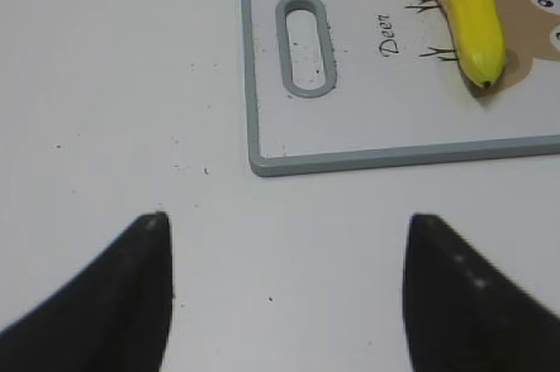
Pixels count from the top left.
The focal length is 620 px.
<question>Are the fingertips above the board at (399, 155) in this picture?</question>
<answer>No.</answer>
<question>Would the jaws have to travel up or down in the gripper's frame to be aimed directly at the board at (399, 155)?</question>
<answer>Down.</answer>
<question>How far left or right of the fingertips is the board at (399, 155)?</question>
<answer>7.6 cm right.</answer>
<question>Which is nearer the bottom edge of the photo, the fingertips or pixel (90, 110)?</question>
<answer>The fingertips.</answer>
